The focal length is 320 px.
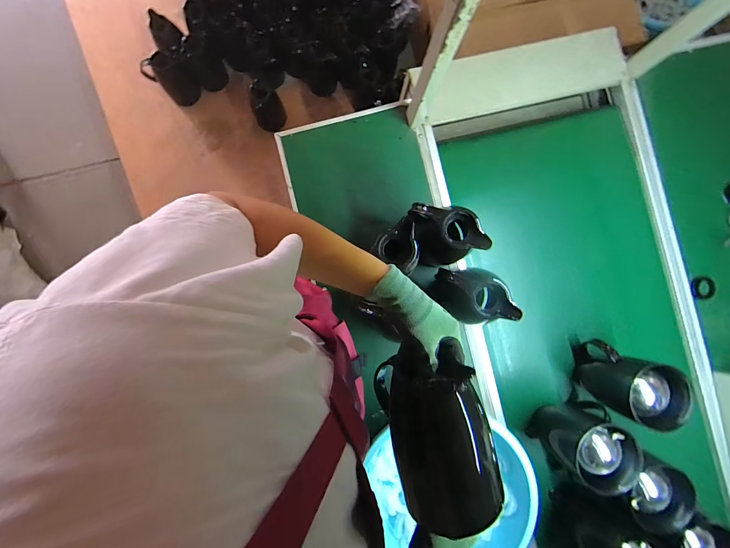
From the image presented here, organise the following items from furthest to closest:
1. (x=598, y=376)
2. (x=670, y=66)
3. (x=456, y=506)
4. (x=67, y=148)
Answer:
(x=67, y=148) > (x=670, y=66) > (x=598, y=376) > (x=456, y=506)

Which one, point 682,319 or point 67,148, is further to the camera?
point 67,148

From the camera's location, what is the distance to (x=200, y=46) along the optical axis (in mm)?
1217

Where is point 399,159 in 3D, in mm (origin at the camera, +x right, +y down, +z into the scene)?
(86, -287, 805)

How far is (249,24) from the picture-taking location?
1239 mm

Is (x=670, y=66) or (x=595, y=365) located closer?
(x=595, y=365)

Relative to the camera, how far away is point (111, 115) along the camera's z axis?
132.9 centimetres

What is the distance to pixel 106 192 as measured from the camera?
1.59 metres

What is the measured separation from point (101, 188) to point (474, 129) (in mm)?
1737

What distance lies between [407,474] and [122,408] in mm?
370

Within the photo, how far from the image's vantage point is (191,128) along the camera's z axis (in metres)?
1.36

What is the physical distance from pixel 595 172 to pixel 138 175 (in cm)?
164.8

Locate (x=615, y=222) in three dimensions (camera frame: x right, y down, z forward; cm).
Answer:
(64.8, -13.3, 83.2)

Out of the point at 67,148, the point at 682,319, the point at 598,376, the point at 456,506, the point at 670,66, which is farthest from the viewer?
the point at 67,148

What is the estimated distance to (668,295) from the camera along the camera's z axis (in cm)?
85.5

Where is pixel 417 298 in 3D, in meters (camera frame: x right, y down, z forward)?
(0.062, 0.029, 0.376)

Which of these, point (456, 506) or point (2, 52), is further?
point (2, 52)

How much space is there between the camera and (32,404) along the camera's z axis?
4.42 inches

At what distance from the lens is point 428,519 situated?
0.39 metres

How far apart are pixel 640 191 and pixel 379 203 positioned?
2.235ft

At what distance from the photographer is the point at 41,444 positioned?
0.11 metres

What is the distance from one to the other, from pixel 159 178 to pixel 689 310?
6.145 feet

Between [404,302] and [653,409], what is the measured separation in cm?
64.7
